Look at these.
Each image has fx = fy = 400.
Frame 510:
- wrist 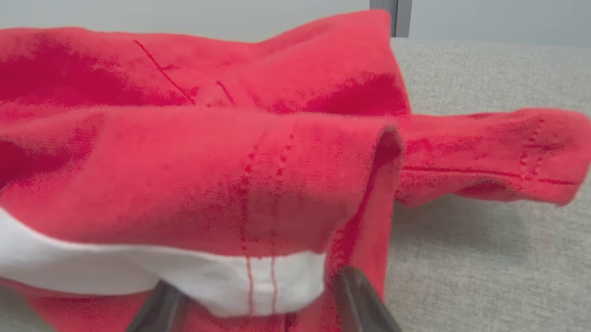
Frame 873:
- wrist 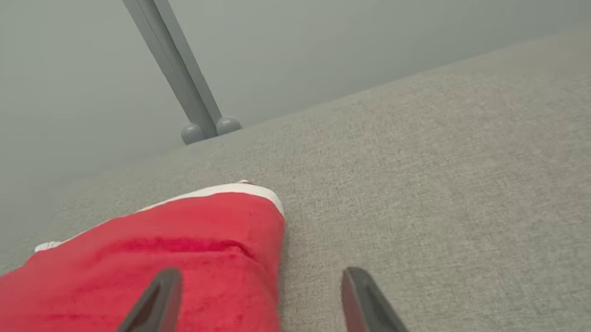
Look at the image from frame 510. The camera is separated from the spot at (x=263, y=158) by 3.0 in.
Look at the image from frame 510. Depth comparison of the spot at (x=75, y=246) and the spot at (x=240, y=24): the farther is the spot at (x=240, y=24).
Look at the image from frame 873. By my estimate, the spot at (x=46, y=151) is 27.2 in from the camera.
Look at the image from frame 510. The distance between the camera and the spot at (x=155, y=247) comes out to 3.3 in.
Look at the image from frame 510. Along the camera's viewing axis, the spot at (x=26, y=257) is 3.6 in out.
